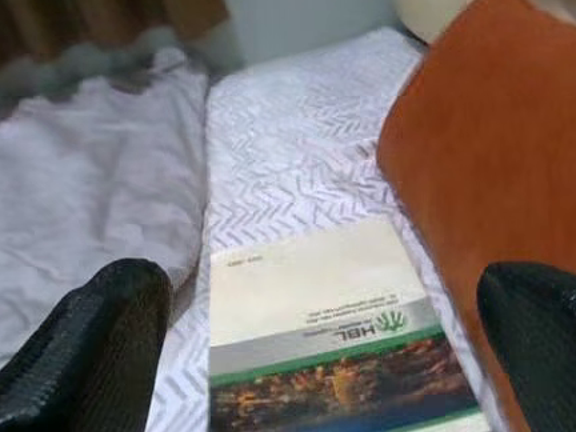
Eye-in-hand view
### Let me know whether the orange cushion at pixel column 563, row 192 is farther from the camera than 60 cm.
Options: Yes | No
No

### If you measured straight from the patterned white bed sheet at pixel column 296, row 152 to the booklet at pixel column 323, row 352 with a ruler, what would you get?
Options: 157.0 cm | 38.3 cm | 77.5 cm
38.3 cm

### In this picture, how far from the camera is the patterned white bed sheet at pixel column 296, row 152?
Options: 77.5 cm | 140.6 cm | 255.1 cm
77.5 cm

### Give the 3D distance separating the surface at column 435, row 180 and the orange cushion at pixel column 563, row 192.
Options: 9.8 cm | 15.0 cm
15.0 cm

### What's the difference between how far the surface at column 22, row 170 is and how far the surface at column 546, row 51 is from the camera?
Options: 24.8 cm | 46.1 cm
46.1 cm

